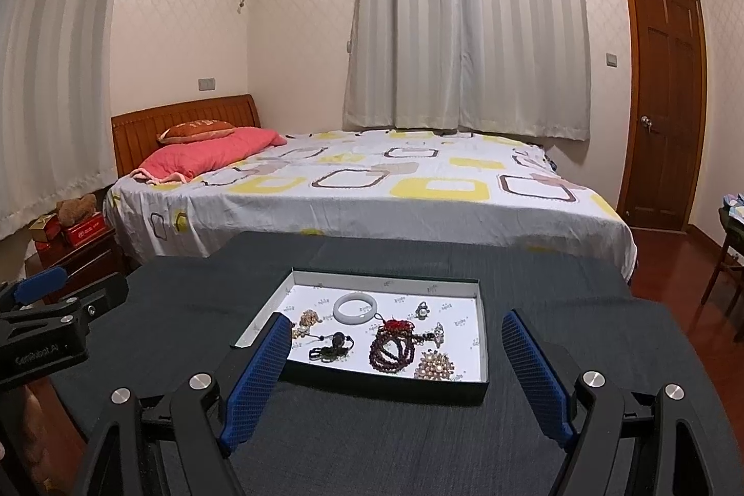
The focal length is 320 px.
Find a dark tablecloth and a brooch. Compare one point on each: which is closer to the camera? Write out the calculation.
Dark tablecloth: at (393, 464), depth ≈ 25.1 cm
Brooch: at (435, 366), depth ≈ 36.1 cm
Compare the depths: 25.1 < 36.1
Closer: dark tablecloth
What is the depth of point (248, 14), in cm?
190.4
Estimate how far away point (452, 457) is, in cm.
25.4
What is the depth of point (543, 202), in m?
0.720
